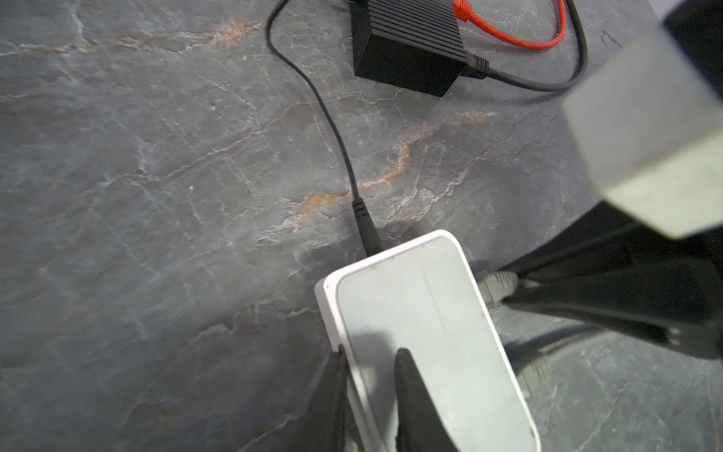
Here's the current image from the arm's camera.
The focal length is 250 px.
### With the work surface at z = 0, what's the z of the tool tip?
2.2 cm

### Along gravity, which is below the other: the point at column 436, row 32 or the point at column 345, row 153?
the point at column 345, row 153

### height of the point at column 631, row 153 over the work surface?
9.9 cm

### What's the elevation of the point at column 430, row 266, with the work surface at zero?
2.3 cm

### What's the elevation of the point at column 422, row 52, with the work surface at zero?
2.6 cm

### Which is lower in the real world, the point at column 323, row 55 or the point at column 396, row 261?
the point at column 323, row 55

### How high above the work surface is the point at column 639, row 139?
10.1 cm

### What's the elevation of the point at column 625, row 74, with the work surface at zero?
10.1 cm

